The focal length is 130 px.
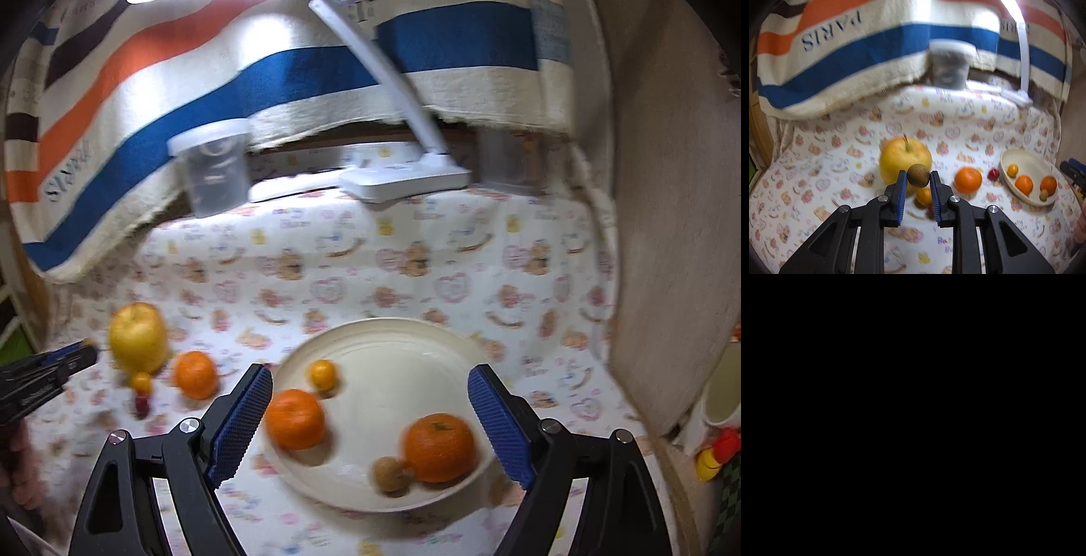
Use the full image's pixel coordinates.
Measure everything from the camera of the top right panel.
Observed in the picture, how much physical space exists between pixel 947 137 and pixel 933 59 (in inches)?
7.03

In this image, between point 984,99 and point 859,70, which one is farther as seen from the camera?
point 984,99

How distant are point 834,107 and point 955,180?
25.2 centimetres

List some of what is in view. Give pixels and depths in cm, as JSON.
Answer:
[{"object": "large yellow apple", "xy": [900, 158], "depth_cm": 18.0}, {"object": "small round brown fruit", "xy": [918, 175], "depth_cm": 11.6}, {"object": "bear-printed cloth", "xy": [833, 169], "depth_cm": 23.4}]

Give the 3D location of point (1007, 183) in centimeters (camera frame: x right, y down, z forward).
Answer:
(18.3, 8.7, 20.4)

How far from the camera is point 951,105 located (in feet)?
0.824

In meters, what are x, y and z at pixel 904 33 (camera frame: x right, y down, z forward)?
(-0.020, -0.179, 0.162)

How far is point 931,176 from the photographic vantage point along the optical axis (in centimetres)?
11.0

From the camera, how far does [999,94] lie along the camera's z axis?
290mm

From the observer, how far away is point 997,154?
0.994 ft

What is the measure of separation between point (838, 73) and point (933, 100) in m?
0.189

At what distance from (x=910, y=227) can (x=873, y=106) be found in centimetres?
23.2

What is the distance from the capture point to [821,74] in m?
0.164

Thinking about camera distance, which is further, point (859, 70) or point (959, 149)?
point (959, 149)

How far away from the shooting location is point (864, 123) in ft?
0.888

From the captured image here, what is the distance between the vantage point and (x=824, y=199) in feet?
0.556

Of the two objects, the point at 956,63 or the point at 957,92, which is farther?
the point at 957,92

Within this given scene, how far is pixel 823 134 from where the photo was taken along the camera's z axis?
0.270 m
